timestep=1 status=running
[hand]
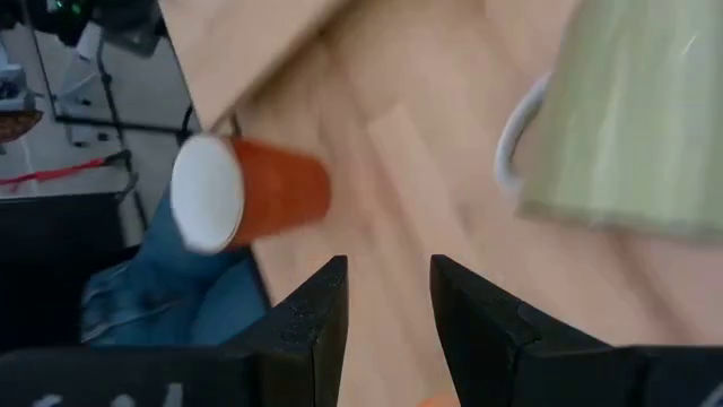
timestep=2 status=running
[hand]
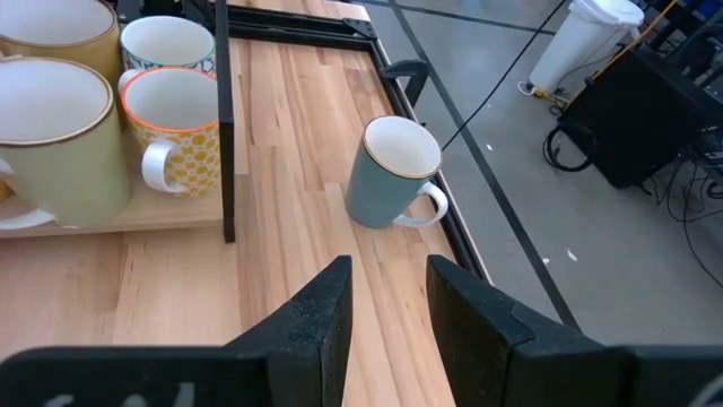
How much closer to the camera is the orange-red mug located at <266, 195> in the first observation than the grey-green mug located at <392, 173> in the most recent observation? 4.2 inches
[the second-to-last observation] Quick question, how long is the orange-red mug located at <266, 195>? 5.5 inches
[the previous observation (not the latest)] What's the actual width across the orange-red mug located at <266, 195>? 3.2 inches
